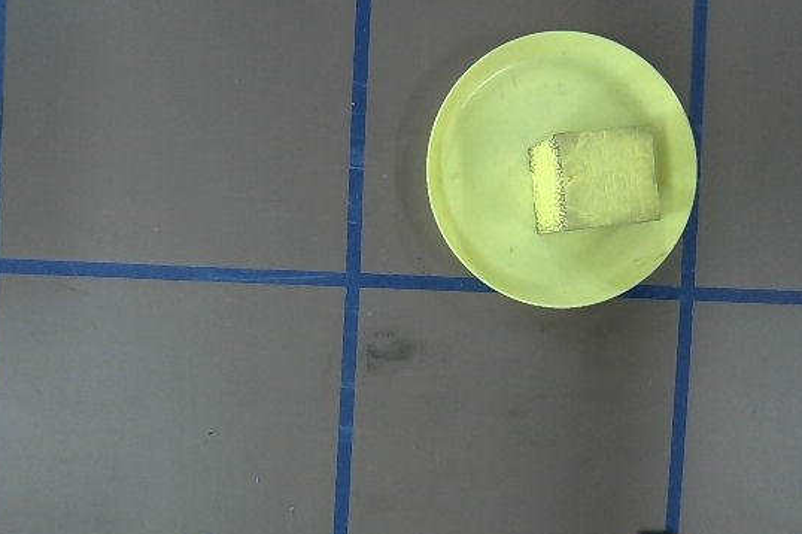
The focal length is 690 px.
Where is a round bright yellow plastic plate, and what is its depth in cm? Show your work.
Location: (538, 85)
Edge pixels: (561, 32), (561, 306)
Span in pixels = 306 - 32 = 274 px
True span ≈ 18.5 cm
Depth = focal length · true span / span in pixels = 690 · 18.5 / 274 = 46.6 cm
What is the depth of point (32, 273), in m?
0.463
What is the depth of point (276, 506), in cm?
47.9
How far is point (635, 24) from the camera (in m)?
0.479
